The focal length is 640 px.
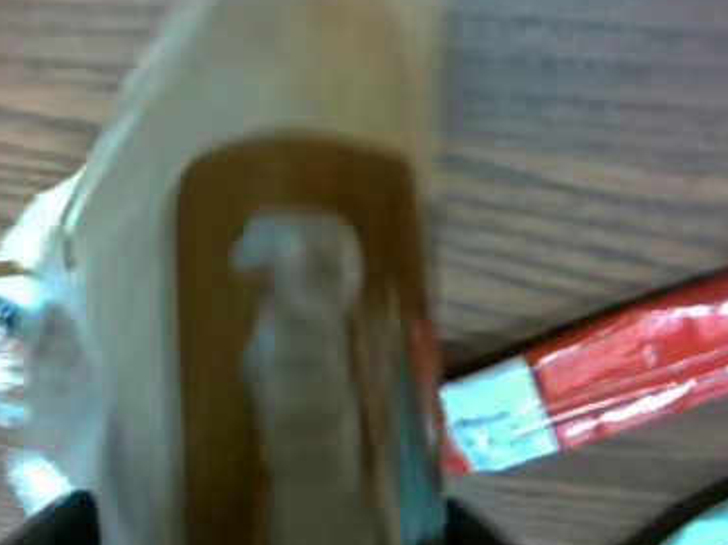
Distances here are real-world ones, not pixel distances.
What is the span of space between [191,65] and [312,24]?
0.03m

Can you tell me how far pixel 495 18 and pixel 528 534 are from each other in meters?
0.14

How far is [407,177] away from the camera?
165 mm

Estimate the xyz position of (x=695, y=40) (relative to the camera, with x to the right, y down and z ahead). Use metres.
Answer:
(0.074, -0.052, 0.157)

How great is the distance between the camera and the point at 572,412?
0.17 meters

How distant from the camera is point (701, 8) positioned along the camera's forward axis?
15.5 centimetres

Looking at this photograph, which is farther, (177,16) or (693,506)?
(693,506)

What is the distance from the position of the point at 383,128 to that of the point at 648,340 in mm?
84

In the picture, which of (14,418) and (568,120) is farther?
(14,418)

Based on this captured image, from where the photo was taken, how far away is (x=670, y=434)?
0.19 metres

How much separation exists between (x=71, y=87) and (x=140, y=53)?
0.02 meters

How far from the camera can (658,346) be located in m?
0.17

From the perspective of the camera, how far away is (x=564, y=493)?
19.2 centimetres

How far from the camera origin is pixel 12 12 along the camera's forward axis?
153 millimetres

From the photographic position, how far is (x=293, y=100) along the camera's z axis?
15.7 centimetres

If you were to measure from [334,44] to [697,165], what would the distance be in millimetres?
91

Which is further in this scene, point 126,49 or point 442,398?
point 442,398

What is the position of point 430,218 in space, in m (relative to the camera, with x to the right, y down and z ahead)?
(0.016, -0.014, 0.168)

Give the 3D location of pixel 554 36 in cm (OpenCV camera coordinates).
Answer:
(4.3, -5.4, 15.6)

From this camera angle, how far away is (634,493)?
0.629ft

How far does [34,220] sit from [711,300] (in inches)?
6.94
